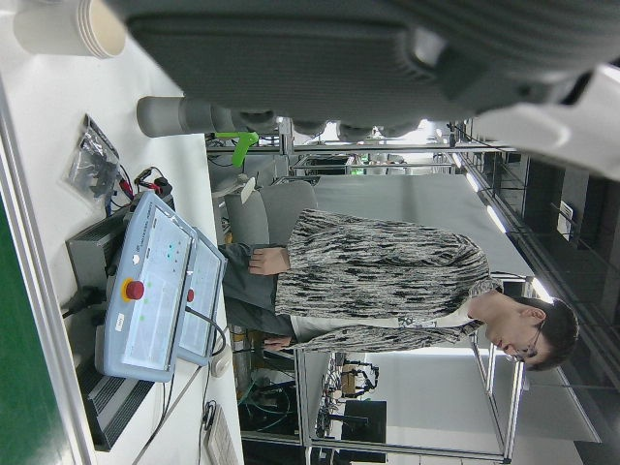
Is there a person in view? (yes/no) Yes
